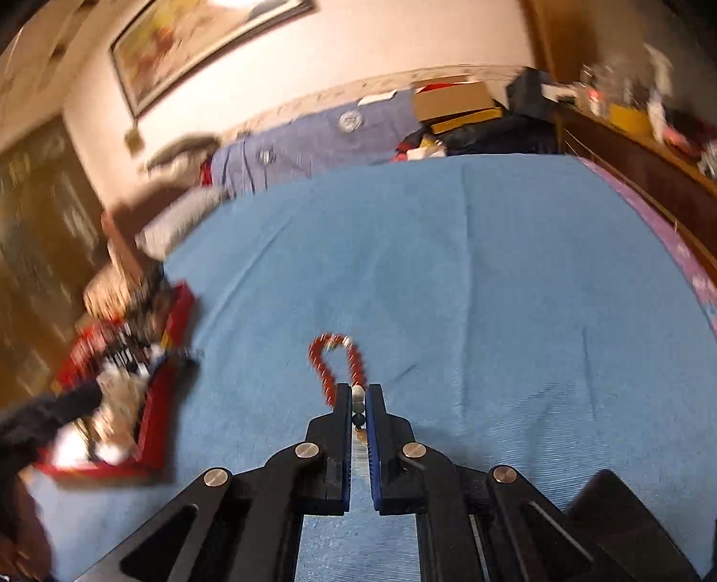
the surface at (364, 164) range from camera (cm): 142.3
3D distance between the surface at (551, 293) and the surface at (328, 565) (cm): 24.4
the surface at (168, 419) observed depth (cm): 20.3
more distant: the surface at (551, 293) or the surface at (155, 345): surface at (155, 345)
farther from viewpoint the surface at (398, 72) vs the surface at (234, 315): surface at (398, 72)
depth of the surface at (328, 565) (cm): 10.2
